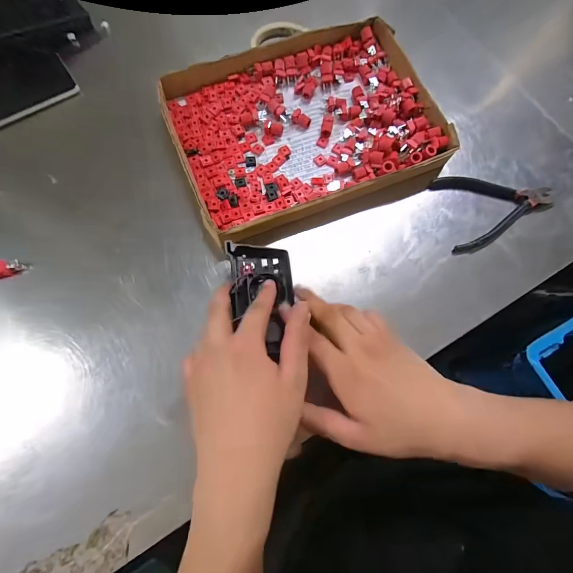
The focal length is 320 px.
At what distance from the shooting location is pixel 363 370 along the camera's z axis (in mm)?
263

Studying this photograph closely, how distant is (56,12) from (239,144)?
1.052 ft

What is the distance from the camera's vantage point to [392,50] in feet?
1.418

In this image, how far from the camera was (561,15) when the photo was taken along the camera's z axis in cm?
52.7

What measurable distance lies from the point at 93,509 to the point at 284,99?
0.510m

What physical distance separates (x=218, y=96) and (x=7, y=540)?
0.523 meters

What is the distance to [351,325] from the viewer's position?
290 millimetres

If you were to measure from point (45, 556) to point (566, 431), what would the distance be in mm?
464

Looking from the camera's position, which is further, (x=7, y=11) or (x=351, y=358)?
(x=7, y=11)

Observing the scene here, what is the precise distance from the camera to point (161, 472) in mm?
313

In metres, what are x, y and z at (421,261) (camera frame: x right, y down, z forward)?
(0.158, -0.029, 0.377)

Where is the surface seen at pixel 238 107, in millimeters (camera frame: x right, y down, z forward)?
(-63, -232, 414)

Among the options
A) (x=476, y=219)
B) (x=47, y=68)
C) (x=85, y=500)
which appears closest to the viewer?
(x=85, y=500)

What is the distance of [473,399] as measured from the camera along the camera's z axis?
27.1cm

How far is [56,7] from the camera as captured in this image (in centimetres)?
43.4

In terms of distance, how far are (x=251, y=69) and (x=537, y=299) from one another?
2.631ft

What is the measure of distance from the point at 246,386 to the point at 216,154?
296 mm

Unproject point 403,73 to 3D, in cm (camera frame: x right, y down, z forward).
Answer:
(15.6, -28.5, 42.8)

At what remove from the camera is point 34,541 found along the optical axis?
11.44 inches

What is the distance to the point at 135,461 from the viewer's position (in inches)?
12.23

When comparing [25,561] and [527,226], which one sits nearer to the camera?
[25,561]

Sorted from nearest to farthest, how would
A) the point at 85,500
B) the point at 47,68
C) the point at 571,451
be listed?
the point at 571,451, the point at 85,500, the point at 47,68

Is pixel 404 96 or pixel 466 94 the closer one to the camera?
pixel 404 96
